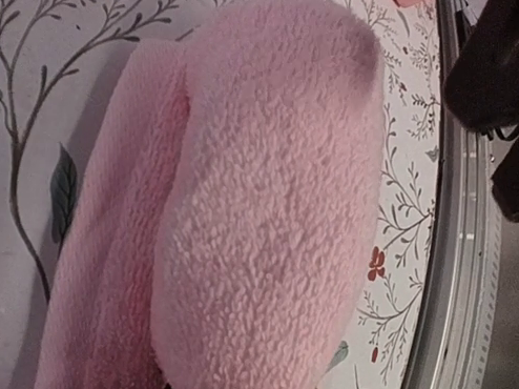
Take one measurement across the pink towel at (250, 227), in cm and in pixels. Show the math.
True size ≈ 4.8 cm
Edges: (163, 214), (370, 246)
Size in the image = √((370 − 163)² + (246 − 214)²) = 209 px
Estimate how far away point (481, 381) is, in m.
0.265
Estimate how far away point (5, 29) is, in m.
0.091
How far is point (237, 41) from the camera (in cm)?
7.6
